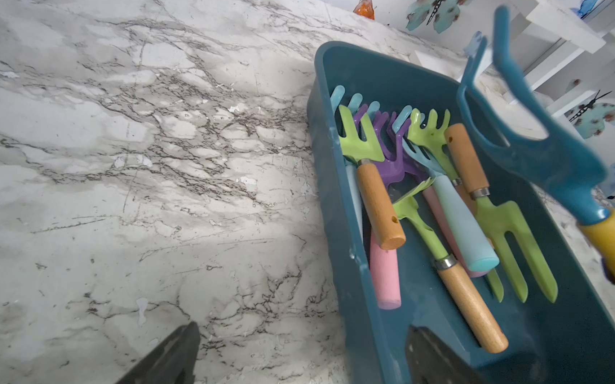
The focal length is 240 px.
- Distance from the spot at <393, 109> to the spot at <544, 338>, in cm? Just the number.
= 28.9
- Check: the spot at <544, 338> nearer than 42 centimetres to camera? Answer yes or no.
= Yes
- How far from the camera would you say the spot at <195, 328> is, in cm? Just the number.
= 9.4
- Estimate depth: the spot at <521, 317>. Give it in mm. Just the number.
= 263
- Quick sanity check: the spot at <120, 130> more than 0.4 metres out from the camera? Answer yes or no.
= No
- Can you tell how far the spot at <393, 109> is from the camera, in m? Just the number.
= 0.340
